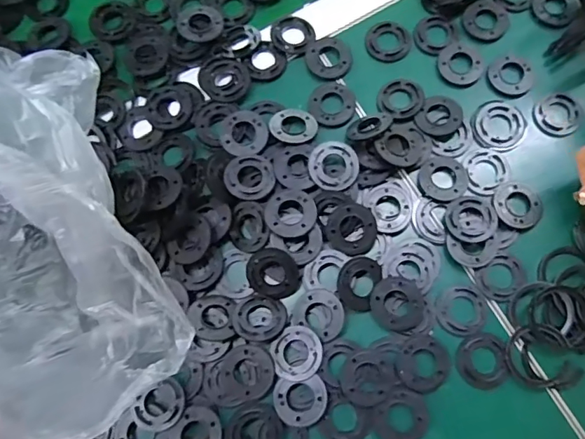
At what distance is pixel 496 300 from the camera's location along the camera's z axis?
0.385 metres

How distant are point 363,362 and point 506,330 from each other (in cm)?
12.5

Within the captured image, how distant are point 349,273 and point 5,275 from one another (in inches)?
10.80

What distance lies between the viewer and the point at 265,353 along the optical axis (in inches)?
15.51

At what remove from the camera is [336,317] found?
0.389m

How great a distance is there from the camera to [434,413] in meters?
0.373

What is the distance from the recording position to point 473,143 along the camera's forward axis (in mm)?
423

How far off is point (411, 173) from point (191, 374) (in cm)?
26.1

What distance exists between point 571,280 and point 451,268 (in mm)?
102

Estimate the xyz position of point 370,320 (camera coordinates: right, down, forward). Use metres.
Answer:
(0.070, 0.089, 0.405)

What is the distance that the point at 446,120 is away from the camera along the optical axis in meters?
0.428

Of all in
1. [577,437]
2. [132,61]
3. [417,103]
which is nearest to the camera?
[577,437]

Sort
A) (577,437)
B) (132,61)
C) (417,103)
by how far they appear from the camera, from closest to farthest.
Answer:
1. (577,437)
2. (417,103)
3. (132,61)

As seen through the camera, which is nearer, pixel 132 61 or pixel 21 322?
pixel 21 322

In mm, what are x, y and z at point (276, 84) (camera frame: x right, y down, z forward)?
(-12, -130, 466)

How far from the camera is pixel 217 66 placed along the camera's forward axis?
472 mm

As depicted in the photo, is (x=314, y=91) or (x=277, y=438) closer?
(x=277, y=438)

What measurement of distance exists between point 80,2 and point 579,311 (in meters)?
0.567

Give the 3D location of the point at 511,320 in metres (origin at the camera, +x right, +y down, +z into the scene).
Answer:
(0.189, 0.087, 0.381)

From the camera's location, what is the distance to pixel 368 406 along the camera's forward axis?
0.372m

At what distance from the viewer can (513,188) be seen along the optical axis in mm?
401

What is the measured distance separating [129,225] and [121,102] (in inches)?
5.10
